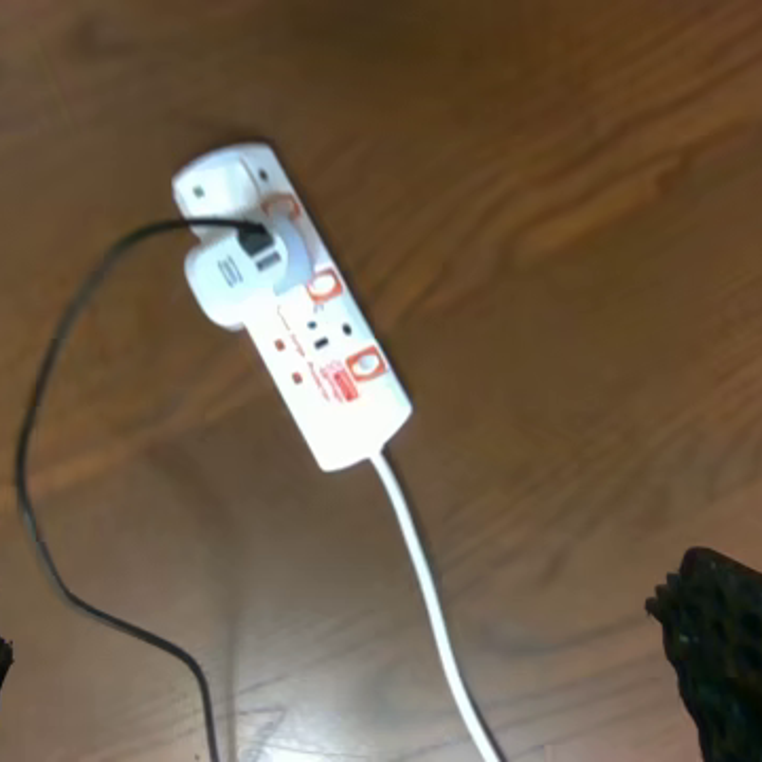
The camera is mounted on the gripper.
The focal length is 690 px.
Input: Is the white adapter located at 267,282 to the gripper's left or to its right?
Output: Left.
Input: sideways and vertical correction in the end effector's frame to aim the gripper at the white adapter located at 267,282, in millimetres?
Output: It's 20 millimetres to the left and 39 millimetres down in the gripper's frame.
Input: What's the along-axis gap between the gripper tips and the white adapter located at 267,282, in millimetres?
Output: 297 millimetres more.
